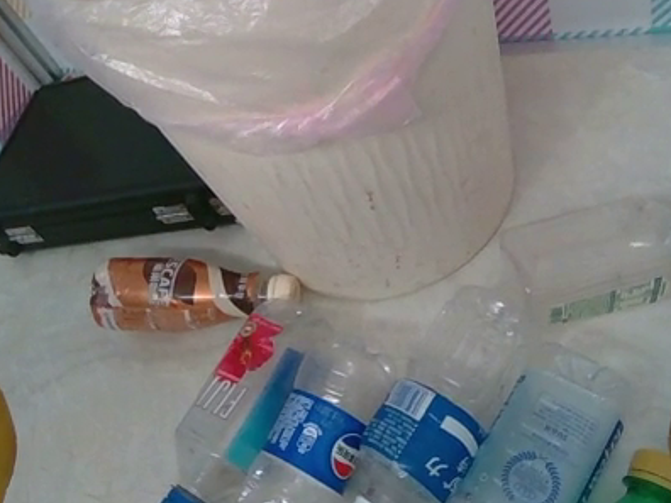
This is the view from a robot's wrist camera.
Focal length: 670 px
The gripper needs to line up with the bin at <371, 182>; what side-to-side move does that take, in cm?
About 2.2 centimetres right.
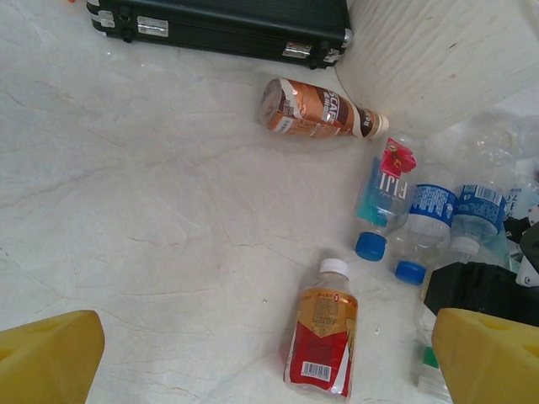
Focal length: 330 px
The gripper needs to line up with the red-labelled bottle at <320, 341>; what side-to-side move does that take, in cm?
About 4.9 centimetres right.
